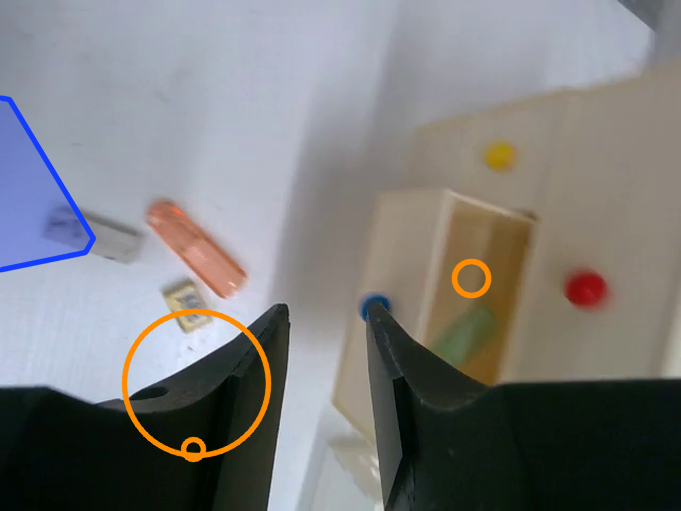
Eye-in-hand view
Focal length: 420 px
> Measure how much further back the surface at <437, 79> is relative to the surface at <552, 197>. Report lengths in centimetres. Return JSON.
{"result_cm": 15.0}
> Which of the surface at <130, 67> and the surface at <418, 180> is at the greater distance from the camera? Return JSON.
{"result": "surface at <418, 180>"}
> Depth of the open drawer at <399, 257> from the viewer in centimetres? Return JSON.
{"result_cm": 24.8}
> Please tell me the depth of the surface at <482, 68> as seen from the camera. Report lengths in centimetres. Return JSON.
{"result_cm": 41.1}
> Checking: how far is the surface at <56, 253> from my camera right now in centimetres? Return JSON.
{"result_cm": 27.5}
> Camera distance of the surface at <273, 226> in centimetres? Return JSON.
{"result_cm": 33.8}
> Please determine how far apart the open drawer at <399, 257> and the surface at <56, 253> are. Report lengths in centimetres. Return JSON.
{"result_cm": 22.4}
